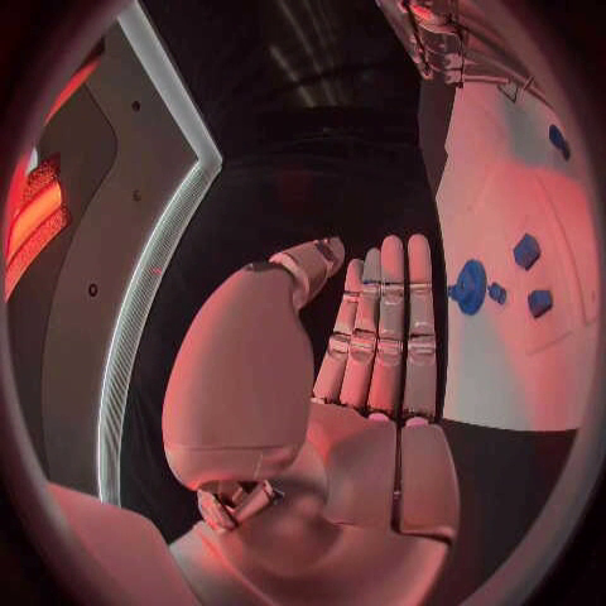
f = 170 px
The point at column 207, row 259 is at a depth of 91.6 cm.
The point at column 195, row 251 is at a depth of 97.8 cm.
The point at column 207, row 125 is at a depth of 106.4 cm.
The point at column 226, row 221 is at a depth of 97.9 cm.
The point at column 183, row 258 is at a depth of 99.4 cm.
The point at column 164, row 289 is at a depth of 94.6 cm.
